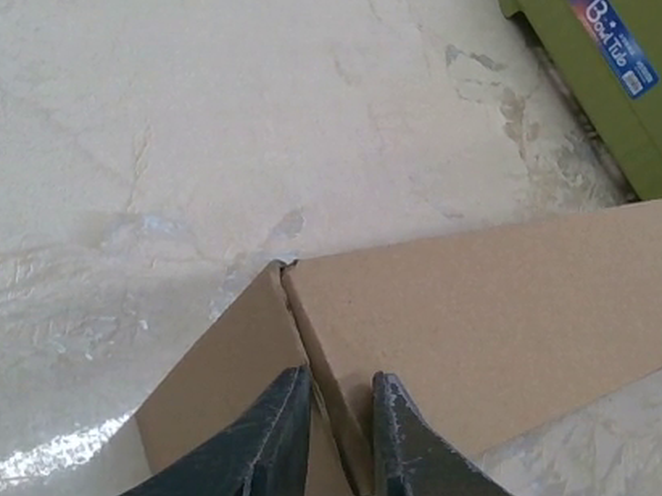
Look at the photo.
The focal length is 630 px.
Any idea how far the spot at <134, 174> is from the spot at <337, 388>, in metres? Around 0.243 m
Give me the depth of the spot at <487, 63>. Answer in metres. Around 0.548 m
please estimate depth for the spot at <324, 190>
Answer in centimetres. Around 40.8 cm
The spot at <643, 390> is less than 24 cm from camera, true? No
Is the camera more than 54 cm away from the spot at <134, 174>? No
